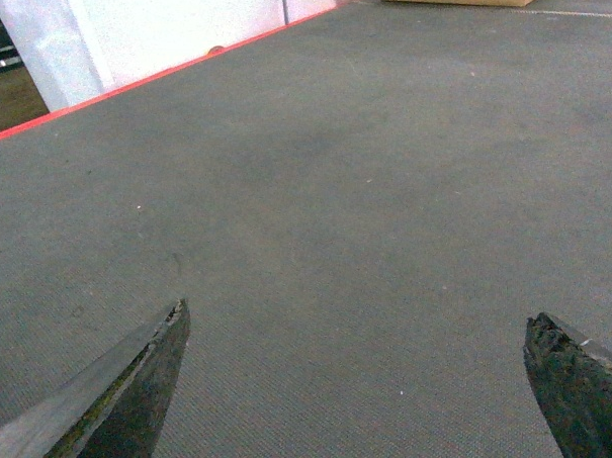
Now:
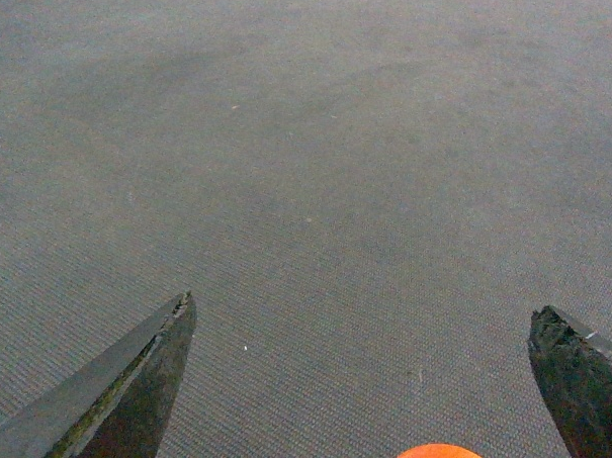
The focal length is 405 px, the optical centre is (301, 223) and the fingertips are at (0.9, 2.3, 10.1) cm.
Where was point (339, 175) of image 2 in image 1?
[468, 248]
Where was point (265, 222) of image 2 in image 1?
[407, 287]
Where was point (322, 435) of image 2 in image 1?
out of view
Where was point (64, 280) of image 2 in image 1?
[252, 321]
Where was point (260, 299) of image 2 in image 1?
[409, 353]
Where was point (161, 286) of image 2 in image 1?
[327, 334]
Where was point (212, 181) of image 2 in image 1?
[358, 247]
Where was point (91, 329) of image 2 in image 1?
[279, 365]
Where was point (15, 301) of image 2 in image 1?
[219, 335]
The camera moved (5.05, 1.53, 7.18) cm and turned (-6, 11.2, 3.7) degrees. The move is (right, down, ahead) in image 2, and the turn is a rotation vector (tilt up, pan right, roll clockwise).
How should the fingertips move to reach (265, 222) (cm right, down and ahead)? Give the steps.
In image 1: (407, 287)
Lens distortion: small
Without the rotation = (407, 287) rotated by (6, -11.2, -3.7) degrees = (327, 239)
Parallax in x = 327 - 265 = 62 px
Pixels from centre = 327 - 301 = 26 px
Depth = (focal length * move right - pixels from centre * move ahead) / parallax = (405 * 5.05 - 26 * 7.18) / 62 = (2045.25 - 186.68) / 62 = 1858.57 / 62 = 30.0 cm
Right of the camera = (x - centre x) * depth / focal length = (265 - 301) * 30.0 / 405 = -2.7 cm
Down from the camera = (y - centre y) * depth / focal length = (222 - 223) * 30.0 / 405 = -0.1 cm
Offset = (right, down, depth) - fingertips = (-2.7, -0.1, 30.0) - (0.9, 2.3, 10.1) = (-3.6, -2.4, 19.9) cm
Between the fingers? no
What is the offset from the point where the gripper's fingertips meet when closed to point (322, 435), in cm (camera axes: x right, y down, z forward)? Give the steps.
In image 1: out of view, so can't triangulate
Depth ≈ 19.3 cm
Right of the camera = (x - centre x) * depth / focal length = (322 - 301) * 19.3 / 405 = 1.0 cm
Down from the camera = (y - centre y) * depth / focal length = (435 - 223) * 19.3 / 405 = 10.1 cm
Offset = (right, down, depth) - fingertips = (1.0, 10.1, 19.3) - (0.9, 2.3, 10.1) = (0.1, 7.8, 9.2) cm
Between the fingers? no
